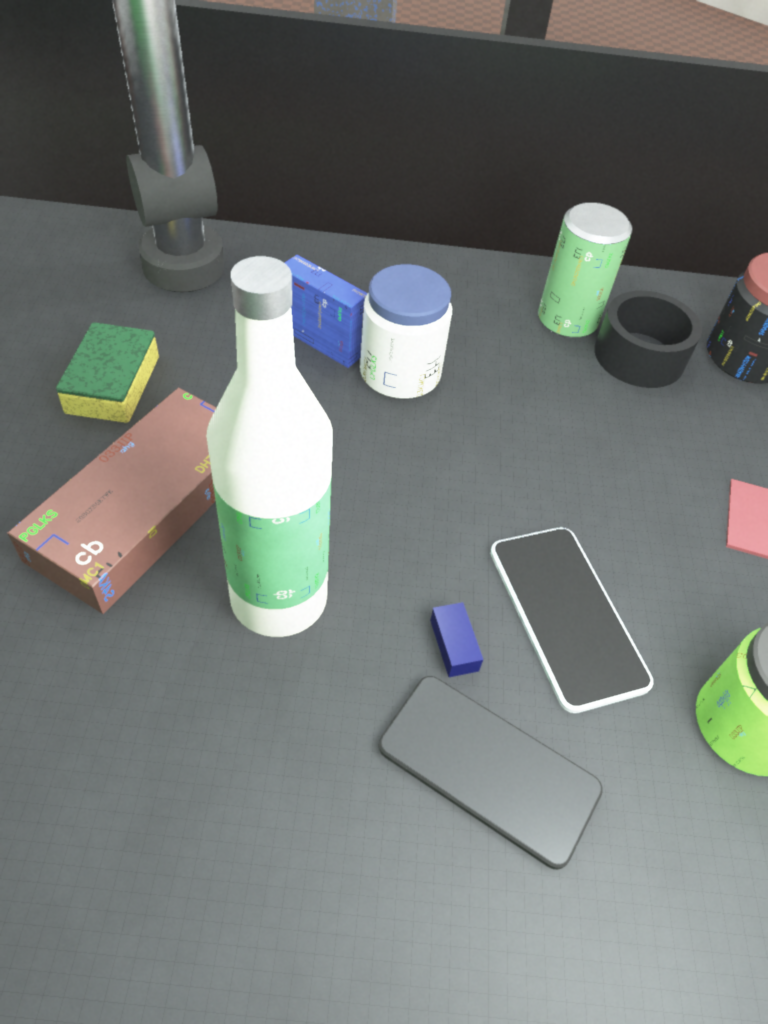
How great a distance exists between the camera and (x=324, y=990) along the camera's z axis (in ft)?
1.568

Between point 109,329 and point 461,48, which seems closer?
point 109,329

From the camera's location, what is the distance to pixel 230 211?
1.183 metres

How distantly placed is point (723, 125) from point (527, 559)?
71.5 cm

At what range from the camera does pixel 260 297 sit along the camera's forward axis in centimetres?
39.7

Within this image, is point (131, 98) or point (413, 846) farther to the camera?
point (131, 98)

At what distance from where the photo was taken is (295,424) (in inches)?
18.18

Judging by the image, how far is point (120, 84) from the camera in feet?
3.446

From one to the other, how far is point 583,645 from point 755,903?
20.1 centimetres

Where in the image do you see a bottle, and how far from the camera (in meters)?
(271,464), 0.467 meters

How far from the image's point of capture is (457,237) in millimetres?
1187

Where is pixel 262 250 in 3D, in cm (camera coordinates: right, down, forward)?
(-13.7, -29.6, 91.6)

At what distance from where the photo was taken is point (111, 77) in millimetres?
1044

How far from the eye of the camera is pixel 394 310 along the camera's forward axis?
706mm

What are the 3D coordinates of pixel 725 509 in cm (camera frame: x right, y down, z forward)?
(30.8, -0.2, 73.0)

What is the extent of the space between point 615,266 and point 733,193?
43.6 cm

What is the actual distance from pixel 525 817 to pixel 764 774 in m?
0.177

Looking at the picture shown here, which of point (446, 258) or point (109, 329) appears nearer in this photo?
point (109, 329)
